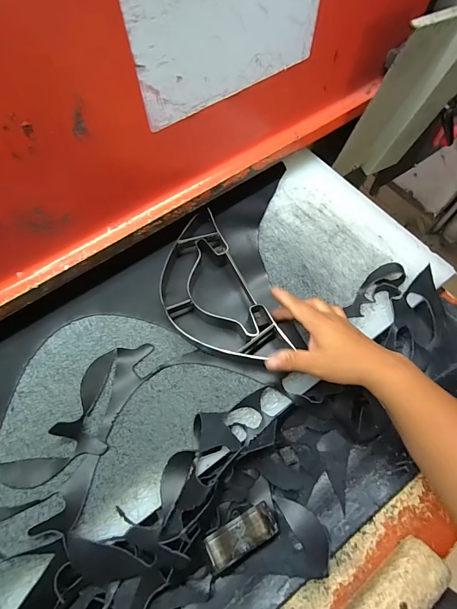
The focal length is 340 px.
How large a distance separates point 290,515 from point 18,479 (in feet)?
1.02

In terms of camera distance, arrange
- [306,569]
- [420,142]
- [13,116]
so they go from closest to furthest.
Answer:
[13,116], [306,569], [420,142]

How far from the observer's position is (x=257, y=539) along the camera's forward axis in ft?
1.16

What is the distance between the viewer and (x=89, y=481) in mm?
376

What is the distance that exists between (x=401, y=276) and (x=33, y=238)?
487 millimetres

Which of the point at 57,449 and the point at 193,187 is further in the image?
the point at 193,187

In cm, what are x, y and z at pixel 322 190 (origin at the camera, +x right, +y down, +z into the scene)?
(16.0, -19.4, 57.2)

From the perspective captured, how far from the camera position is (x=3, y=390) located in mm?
420

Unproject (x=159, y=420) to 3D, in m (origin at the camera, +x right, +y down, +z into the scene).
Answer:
(-0.083, 0.141, 0.408)

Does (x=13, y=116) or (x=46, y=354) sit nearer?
(x=13, y=116)

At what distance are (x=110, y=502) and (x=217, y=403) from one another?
0.515 ft

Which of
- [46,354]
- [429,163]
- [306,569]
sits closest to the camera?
[306,569]

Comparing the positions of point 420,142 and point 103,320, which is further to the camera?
point 420,142

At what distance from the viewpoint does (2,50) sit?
0.852 ft

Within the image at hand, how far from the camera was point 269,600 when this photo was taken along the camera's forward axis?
339 millimetres

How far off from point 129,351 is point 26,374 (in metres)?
0.13

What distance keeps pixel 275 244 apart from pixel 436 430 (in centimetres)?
31.9

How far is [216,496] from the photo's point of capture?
1.261 ft

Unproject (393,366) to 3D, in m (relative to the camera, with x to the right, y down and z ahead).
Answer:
(0.172, 0.064, 0.350)

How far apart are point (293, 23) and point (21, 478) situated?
2.005 ft

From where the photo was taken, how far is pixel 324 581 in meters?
0.35

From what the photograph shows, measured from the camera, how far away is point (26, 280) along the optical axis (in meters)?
0.41

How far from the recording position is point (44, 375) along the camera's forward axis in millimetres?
432
